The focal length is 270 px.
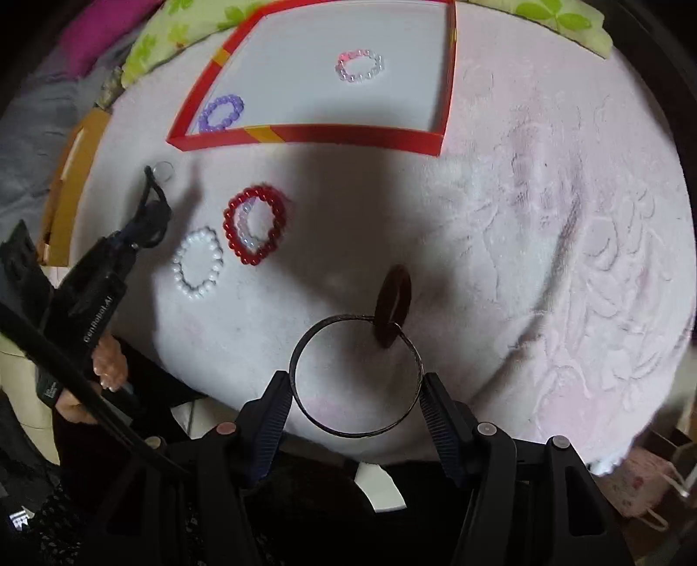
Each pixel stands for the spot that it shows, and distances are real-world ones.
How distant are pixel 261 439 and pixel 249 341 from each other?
0.144 meters

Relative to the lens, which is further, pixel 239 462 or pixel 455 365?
pixel 455 365

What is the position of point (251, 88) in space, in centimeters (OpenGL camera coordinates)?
(-10.6, 22.9, -19.4)

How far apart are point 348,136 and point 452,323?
153mm

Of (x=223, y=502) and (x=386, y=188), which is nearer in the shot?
(x=223, y=502)

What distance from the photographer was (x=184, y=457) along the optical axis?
6.1 centimetres

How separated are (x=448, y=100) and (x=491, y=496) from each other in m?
0.218

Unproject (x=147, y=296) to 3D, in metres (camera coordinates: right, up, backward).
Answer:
(-0.234, 0.012, -0.238)

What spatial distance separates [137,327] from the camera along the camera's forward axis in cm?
24.6

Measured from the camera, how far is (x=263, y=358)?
8.12 inches

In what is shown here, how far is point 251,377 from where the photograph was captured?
8.33 inches

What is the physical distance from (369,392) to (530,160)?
225mm

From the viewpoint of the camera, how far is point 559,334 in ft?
0.517

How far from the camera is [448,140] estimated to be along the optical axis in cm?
16.6

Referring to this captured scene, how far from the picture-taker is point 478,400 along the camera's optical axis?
17.5 centimetres

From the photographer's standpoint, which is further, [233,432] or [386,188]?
[386,188]

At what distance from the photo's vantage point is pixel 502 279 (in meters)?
0.165
